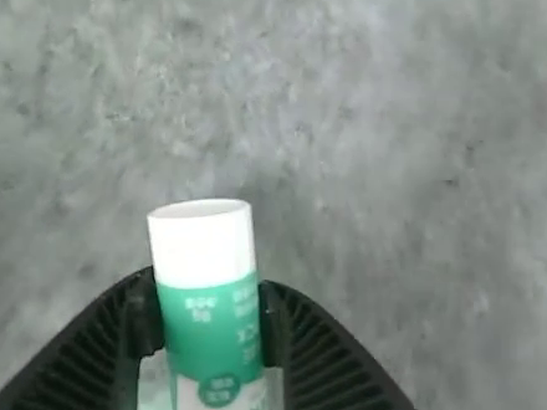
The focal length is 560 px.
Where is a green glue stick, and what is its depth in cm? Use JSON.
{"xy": [216, 362], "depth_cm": 11.6}
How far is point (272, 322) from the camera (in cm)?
11.9
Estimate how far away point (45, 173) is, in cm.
13.4
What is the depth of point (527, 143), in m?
0.159
